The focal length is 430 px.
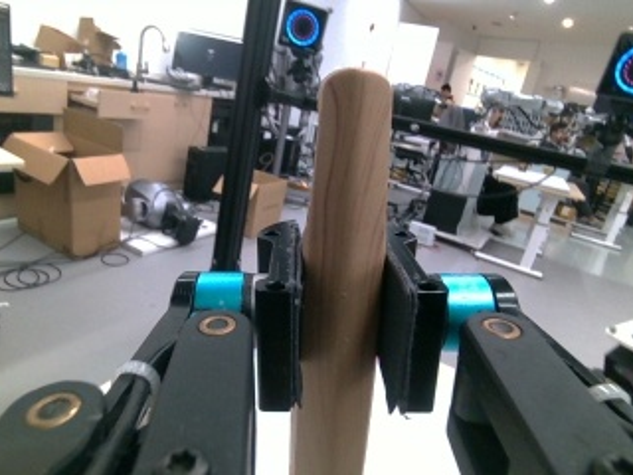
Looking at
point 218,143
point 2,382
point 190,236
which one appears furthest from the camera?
point 218,143

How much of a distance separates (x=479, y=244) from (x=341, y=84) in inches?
145.72

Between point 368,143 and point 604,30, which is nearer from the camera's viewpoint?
point 368,143

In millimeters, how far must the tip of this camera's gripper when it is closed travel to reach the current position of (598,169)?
1117

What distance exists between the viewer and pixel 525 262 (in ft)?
11.03

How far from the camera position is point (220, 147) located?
3.44 m

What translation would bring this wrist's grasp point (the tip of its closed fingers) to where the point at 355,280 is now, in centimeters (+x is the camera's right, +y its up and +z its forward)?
(0.5, -0.1, -2.7)

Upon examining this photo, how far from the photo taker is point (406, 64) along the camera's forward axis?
4899 mm

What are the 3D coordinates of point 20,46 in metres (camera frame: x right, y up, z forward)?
(-1.745, 1.128, 2.412)

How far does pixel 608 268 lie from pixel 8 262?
4418mm

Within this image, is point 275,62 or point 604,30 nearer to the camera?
point 275,62

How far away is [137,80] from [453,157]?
2487 millimetres

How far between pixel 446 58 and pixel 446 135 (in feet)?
14.24

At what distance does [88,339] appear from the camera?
155.2 cm

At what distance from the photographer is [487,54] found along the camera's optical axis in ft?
15.85

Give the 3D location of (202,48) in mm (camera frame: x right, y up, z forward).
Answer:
(-917, 1520, 3392)

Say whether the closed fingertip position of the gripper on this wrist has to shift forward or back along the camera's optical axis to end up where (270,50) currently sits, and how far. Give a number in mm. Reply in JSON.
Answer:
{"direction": "forward", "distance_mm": 1238}

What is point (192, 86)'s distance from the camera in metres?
3.33

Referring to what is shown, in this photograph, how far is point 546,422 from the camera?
0.176 ft

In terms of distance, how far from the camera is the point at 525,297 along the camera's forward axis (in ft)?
9.22

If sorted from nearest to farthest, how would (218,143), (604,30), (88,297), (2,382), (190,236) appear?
(2,382)
(88,297)
(190,236)
(218,143)
(604,30)

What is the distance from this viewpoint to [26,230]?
2.23 meters

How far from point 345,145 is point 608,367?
40.9 centimetres

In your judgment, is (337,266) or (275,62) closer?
(337,266)

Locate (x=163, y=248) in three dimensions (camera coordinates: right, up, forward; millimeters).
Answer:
(-875, -62, 2398)

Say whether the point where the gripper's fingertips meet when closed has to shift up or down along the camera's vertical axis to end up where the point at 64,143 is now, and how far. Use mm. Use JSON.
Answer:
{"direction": "up", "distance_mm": 518}

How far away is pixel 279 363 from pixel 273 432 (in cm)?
49.4
